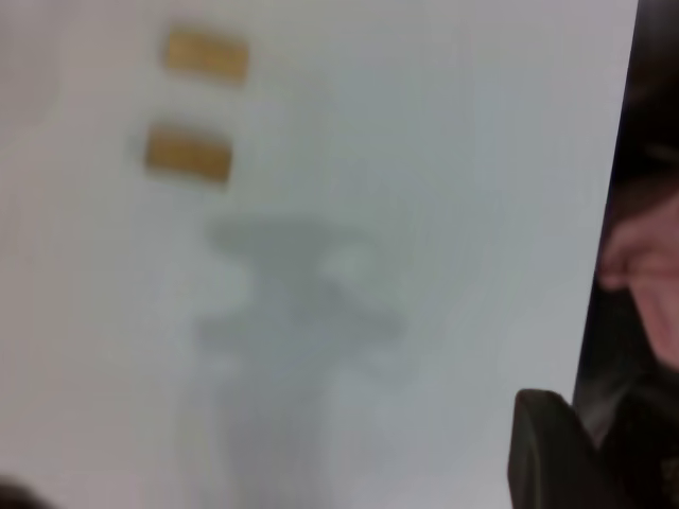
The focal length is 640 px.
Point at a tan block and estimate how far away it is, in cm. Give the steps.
Position in the image: (220, 57)
Edge pixels: (166, 46), (248, 62)
Apparent span = sqrt((248 - 166)**2 + (62 - 46)**2) = 84 px
True span ~ 6.4 cm
Distance from the camera = focal length * true span / apparent span = 640 * 6.4 / 84 = 48.8 cm
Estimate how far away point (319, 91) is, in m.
0.535
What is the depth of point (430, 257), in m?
0.552
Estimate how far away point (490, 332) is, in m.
0.562
